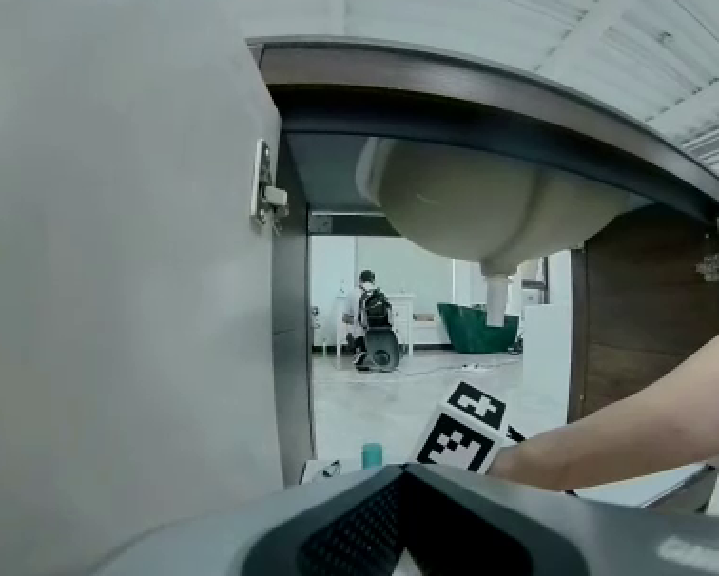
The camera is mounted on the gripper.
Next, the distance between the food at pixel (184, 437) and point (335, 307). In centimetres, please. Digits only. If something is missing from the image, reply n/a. n/a
